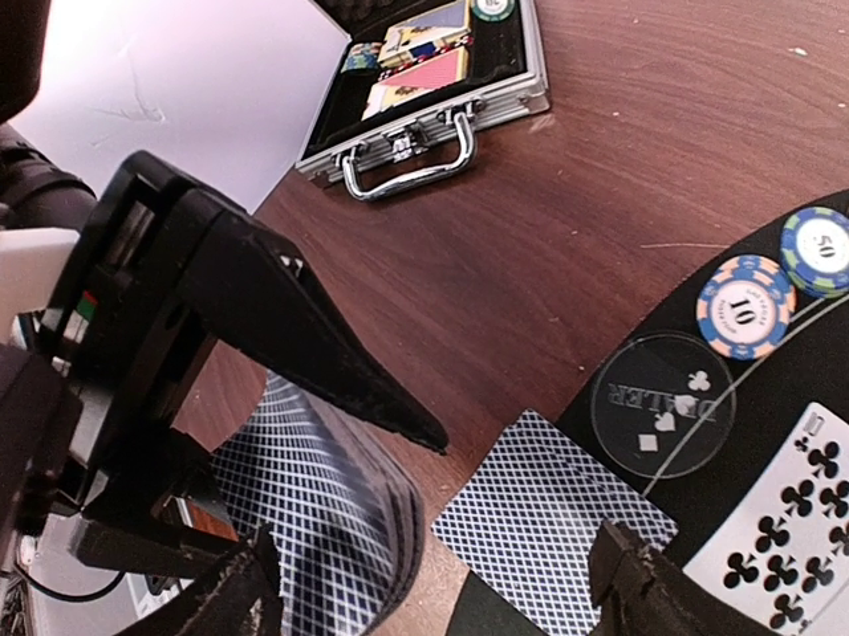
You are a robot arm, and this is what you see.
Sideways distance, fingertips to the card @ (776, 559) in inches? Round it. Tell me briefly. -> For the card @ (776, 559): 5 inches to the right.
Tell me the distance from the viewpoint to the card @ (776, 559). (Unit: inches) Round it. Tell me briefly. -> Maybe 4 inches.
